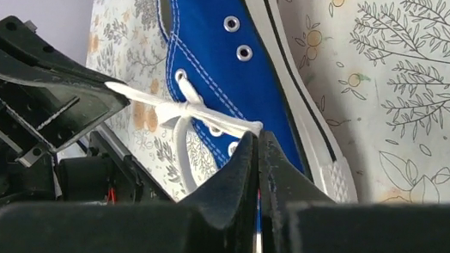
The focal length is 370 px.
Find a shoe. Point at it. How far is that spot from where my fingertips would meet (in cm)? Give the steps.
Where the fingertips would meet: pixel (260, 138), depth ≈ 14.9 cm
Shoe: pixel (232, 73), depth ≈ 21.0 cm
Forward = object depth - fingertip depth = 21.0 - 14.9 = 6.1 cm
Right of the fingertips ≈ -1.6 cm
Down from the fingertips ≈ -2.9 cm
Total distance = √(forward² + right² + down²) = √(6.1² + (-1.6)² + (-2.9)²) = 6.9 cm
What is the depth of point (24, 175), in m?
0.415
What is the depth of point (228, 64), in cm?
21.1
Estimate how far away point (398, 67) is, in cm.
20.1
